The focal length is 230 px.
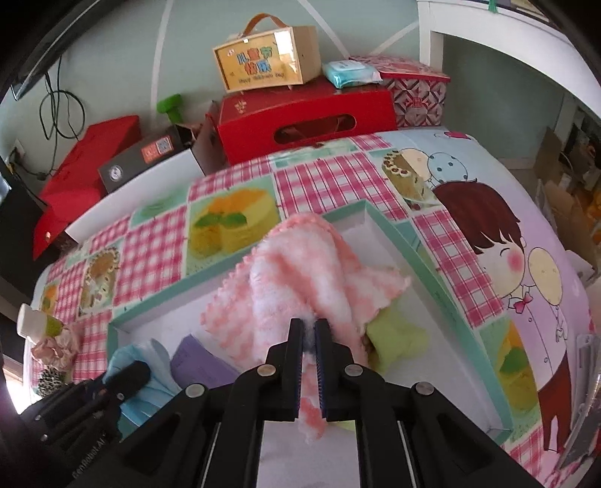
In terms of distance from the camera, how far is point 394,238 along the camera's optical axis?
178mm

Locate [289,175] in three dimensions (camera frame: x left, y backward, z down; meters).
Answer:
(0.018, -0.271, -0.110)

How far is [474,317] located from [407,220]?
116mm

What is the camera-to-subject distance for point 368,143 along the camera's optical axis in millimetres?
289

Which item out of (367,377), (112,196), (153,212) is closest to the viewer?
(367,377)

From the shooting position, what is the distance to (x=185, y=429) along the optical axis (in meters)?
0.05

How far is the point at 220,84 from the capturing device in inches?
17.38

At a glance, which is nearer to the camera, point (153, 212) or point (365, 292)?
point (365, 292)

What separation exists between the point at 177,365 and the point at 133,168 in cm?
35.7

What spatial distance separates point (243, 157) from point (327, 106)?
0.18m

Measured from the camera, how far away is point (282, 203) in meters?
0.25

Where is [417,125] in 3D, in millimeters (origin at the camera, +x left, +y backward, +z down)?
(-280, -447, -345)

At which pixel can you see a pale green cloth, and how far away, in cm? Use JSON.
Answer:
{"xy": [397, 338], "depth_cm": 11.3}

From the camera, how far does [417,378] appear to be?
138 millimetres

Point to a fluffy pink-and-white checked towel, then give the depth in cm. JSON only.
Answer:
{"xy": [300, 270], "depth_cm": 13.0}

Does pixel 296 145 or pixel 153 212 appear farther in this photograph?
pixel 296 145

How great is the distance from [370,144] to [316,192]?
12.8cm

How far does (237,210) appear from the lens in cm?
25.6

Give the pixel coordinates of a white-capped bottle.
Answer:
[36, 322]

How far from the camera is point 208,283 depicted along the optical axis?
0.20 meters
